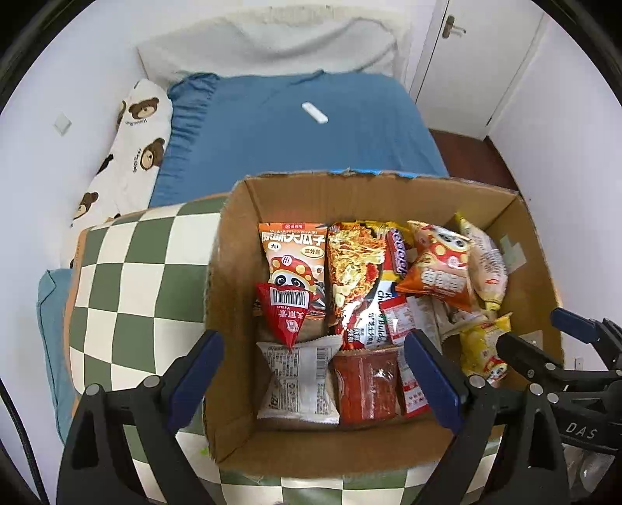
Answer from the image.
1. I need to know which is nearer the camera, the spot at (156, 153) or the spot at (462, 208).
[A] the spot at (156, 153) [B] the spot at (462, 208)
B
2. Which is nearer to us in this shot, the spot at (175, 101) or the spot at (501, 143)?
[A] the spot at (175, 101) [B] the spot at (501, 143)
A
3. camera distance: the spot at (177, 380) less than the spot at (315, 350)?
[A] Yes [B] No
A
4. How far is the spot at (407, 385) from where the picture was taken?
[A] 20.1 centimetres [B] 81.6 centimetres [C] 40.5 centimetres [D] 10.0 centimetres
A
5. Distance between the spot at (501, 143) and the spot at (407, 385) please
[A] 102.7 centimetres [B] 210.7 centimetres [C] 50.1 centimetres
B
